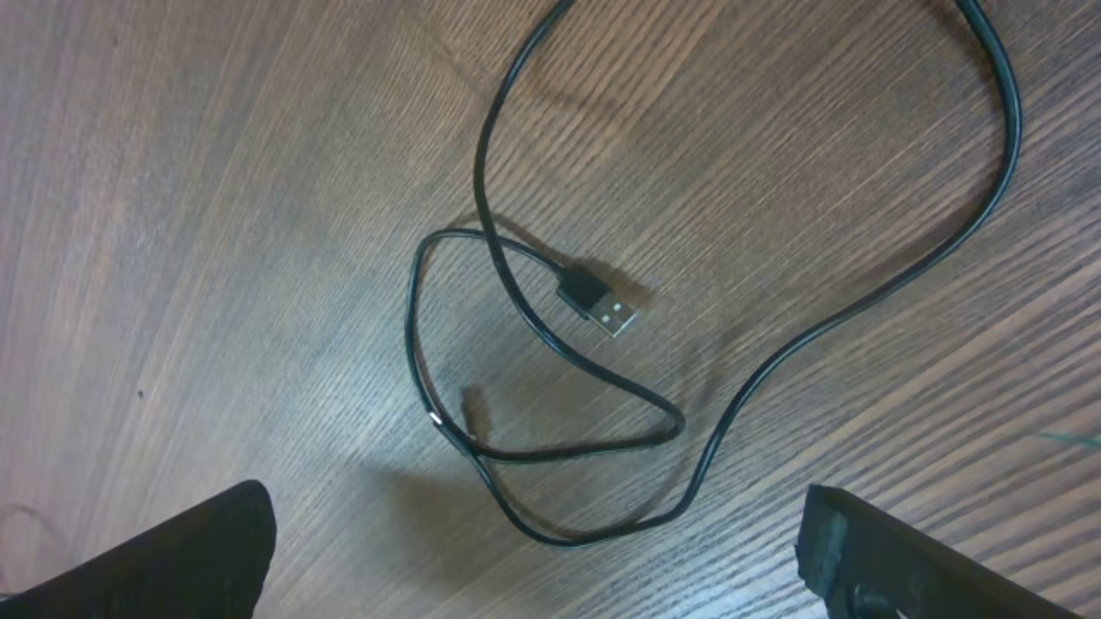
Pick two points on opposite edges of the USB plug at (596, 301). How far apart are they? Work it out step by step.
Actual span ≈ 2.9 cm
Edge pixels: (563, 277), (627, 324)
Span in pixels = √((627 - 563)² + (324 - 277)²) = 79 px
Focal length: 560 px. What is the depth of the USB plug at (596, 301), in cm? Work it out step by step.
Distance from the camera = focal length × actual span / span in pixels = 560 × 2.9 / 79 = 20.6 cm
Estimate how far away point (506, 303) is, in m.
0.229
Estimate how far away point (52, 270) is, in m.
0.375
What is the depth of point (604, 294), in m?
0.198
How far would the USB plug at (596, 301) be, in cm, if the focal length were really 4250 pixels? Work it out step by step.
Distance from the camera = focal length × actual span / span in pixels = 4250 × 2.9 / 79 = 156.0 cm
